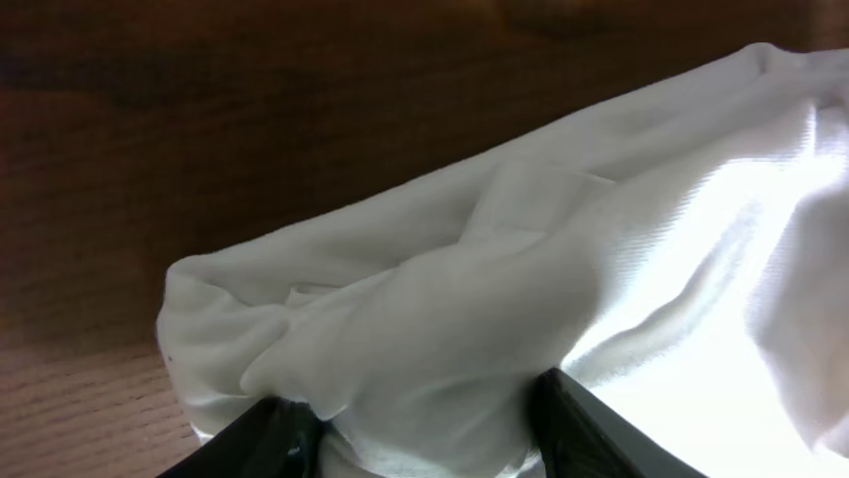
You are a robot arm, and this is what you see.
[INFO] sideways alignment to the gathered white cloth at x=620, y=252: right 4.1 cm
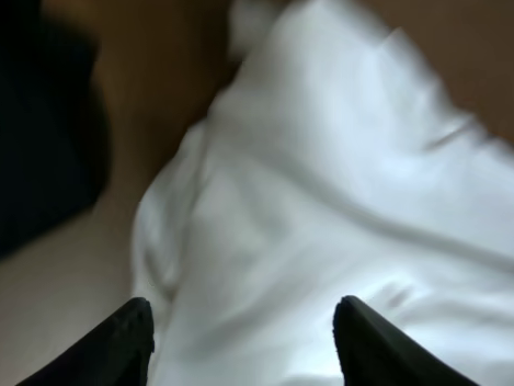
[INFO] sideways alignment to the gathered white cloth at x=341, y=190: right 7.5 cm
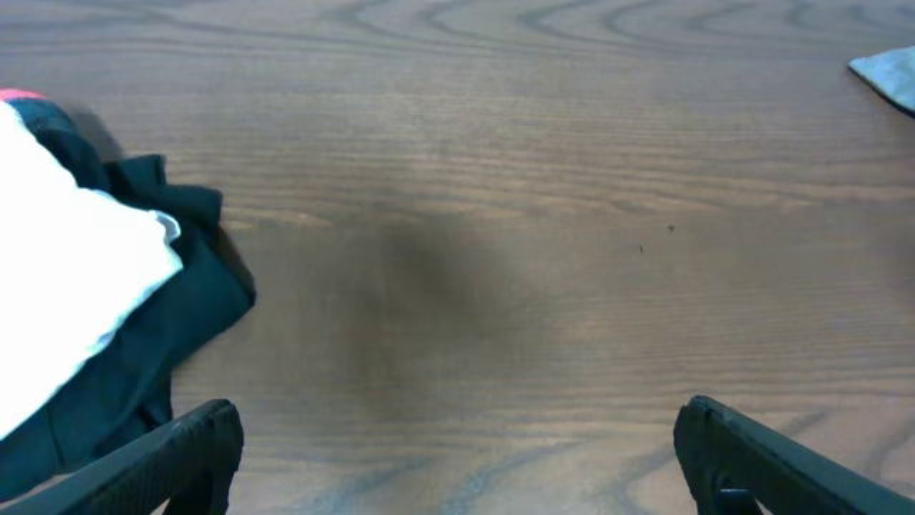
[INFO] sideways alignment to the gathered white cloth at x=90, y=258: left 20.5 cm
